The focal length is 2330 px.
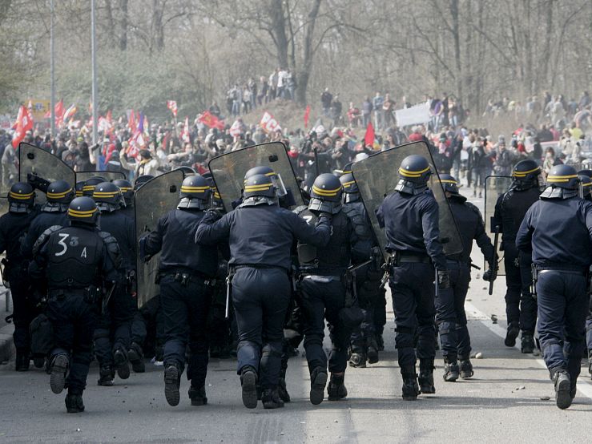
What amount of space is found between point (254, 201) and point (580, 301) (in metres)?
2.45

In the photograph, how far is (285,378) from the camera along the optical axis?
1881 cm

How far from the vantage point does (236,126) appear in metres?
76.9

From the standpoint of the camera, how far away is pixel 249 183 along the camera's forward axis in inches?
643

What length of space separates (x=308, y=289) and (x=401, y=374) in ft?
3.68

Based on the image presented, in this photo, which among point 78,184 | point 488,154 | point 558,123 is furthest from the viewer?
point 558,123

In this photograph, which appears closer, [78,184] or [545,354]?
[545,354]

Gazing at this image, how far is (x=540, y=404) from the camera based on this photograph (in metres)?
16.5

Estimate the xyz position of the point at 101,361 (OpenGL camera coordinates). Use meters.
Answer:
(-1.56, -1.12, -18.69)

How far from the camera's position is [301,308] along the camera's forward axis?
1677 cm

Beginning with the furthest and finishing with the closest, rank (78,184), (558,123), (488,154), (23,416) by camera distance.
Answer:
(558,123) > (488,154) > (78,184) > (23,416)

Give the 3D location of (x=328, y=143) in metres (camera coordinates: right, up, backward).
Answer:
(0.87, 2.13, -63.44)

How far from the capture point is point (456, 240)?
1897cm

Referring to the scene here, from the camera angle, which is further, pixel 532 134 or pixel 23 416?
pixel 532 134

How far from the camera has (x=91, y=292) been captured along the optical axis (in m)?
16.9

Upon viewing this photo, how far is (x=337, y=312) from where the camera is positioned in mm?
16766

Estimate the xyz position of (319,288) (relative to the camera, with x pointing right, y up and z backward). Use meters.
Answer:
(0.17, -0.47, -16.67)

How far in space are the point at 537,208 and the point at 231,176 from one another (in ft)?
9.86

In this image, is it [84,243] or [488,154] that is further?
[488,154]

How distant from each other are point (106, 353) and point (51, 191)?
6.35 feet

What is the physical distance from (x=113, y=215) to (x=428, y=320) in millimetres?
3540

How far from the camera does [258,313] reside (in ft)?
52.3

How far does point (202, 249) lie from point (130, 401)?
1.41 metres
